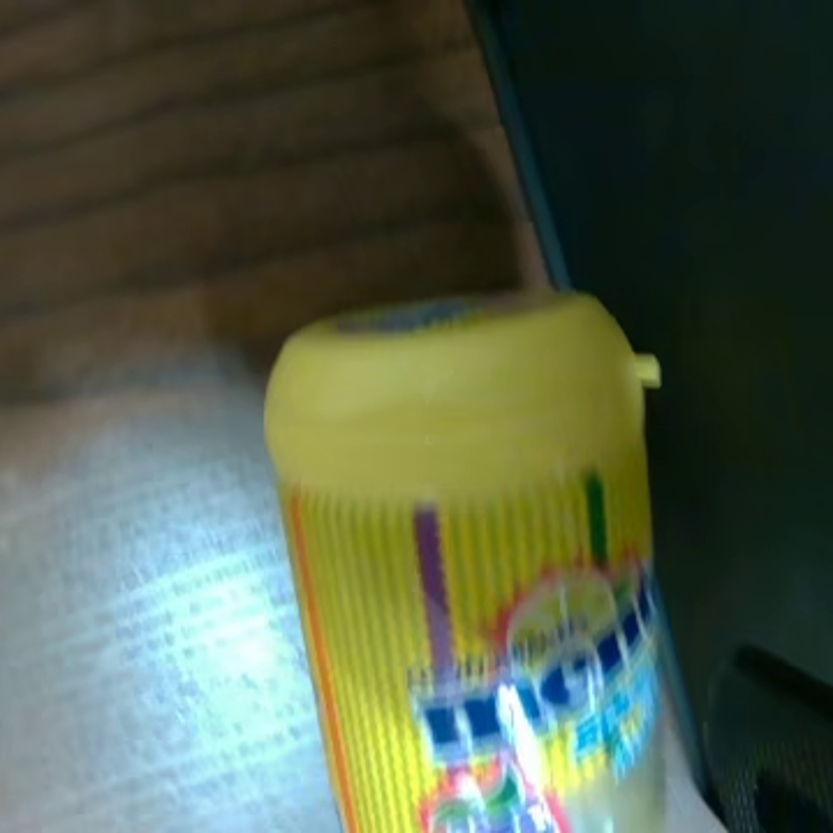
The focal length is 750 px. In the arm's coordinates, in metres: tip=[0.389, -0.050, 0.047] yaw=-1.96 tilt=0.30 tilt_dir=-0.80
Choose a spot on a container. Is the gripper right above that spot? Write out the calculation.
Container: at (459, 452)
Going straight down, the gripper lands at: (329, 646)
Error right in the picture ~ 0.016 m
Error up in the picture ~ 0.029 m
Picture right, in the arm's axes = (cos(yaw), sin(yaw)) = (cos(-1.96), sin(-1.96)) = (-0.379, -0.925)
Picture up, in the arm's axes = (-sin(yaw), cos(yaw)) = (0.925, -0.379)
Move = error right * picture right + error up * picture up = 0.016 * (-0.379, -0.925) + 0.029 * (0.925, -0.379) = (0.021, -0.026) m
Goal = tip + move = (0.389, -0.050) + (0.021, -0.026) = (0.410, -0.076) m
Distance to move = sqrt(0.021**2 + (-0.026)**2) = 0.033 m
Lined up (within 0.02 m)? 0.033 >= 0.02, so no
